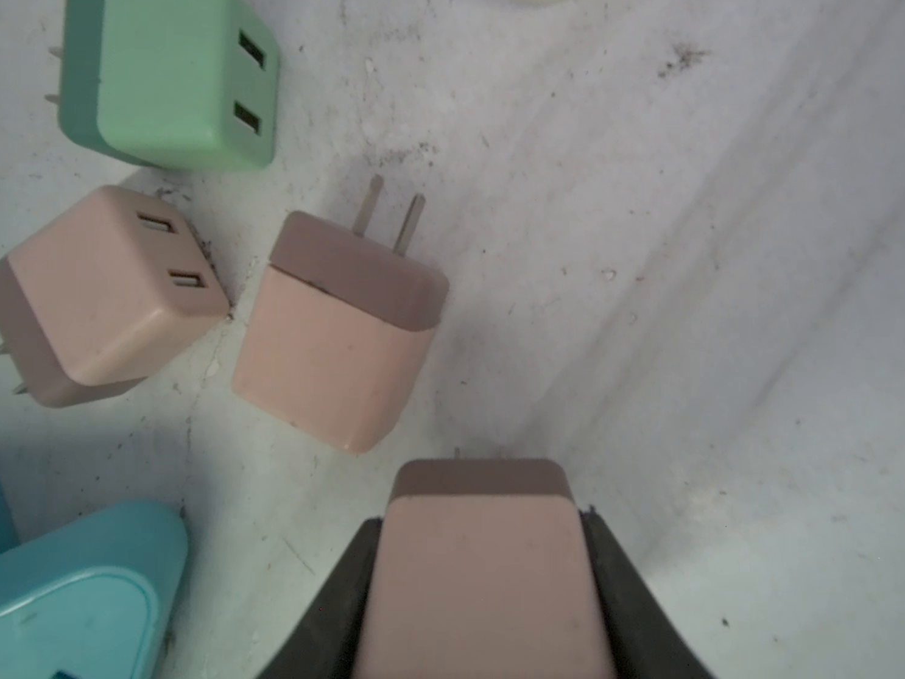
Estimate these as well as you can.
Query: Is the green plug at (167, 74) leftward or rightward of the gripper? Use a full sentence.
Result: The green plug at (167, 74) lies to the gripper's left.
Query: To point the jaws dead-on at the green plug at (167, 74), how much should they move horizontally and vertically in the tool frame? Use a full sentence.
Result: In the tool frame, pointing the fingers straight at the green plug at (167, 74) calls for a shift of 7.7 cm left and 8.9 cm up.
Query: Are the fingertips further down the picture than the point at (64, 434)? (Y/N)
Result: Y.
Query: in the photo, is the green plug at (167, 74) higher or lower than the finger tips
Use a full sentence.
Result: In the photo, the green plug at (167, 74) appears higher than the finger tips.
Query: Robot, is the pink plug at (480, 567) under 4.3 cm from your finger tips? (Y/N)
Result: Y.
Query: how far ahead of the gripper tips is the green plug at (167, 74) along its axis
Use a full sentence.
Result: Projected onto the approach axis, the distance from the fingertips to the green plug at (167, 74) comes to 5.7 cm.
